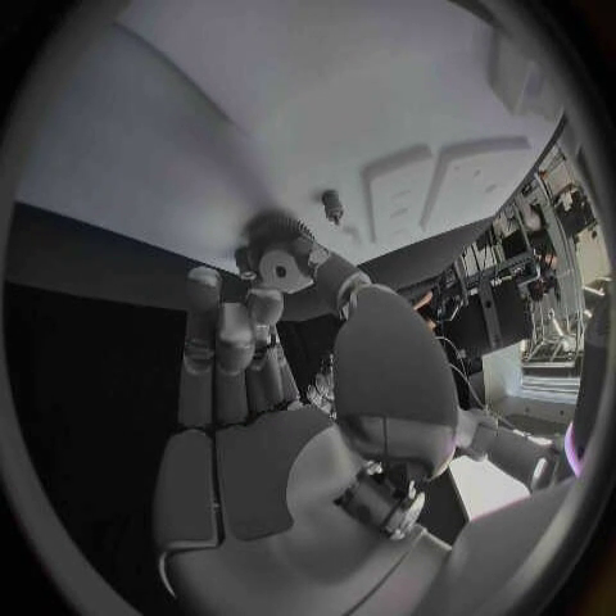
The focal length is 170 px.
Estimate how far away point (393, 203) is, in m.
0.130
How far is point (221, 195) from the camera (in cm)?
9.5
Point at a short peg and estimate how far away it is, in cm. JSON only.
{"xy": [333, 202], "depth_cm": 11.2}
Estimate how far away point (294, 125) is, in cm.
6.6
